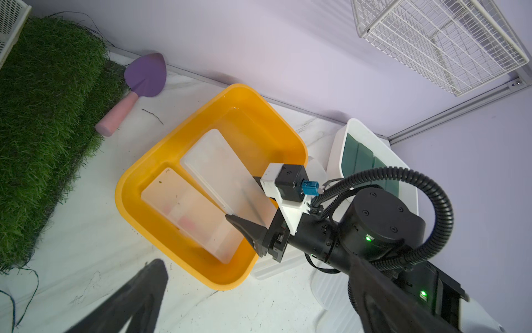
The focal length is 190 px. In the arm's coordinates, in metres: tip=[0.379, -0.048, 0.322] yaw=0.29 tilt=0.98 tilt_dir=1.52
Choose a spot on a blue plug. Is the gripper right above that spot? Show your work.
Blue plug: at (309, 185)
Where the gripper would land: (191, 260)
Offset right in the picture ≈ 0.089 m
Offset up in the picture ≈ 0.072 m
Picture right, in the arm's axes = (cos(yaw), sin(yaw)) = (cos(0.29), sin(0.29)) = (0.958, 0.286)
Picture up, in the arm's axes = (-sin(yaw), cos(yaw)) = (-0.286, 0.958)
Move = offset right · picture right + offset up · picture up = 0.089 · (0.958, 0.286) + 0.072 · (-0.286, 0.958) = (0.065, 0.094) m
Goal = tip + move = (0.379, -0.048) + (0.065, 0.094) = (0.444, 0.046) m
Distance to move = √(0.065² + 0.094²) = 0.114 m
Lined up (within 0.02 m)? 0.114 ≥ 0.02, so no
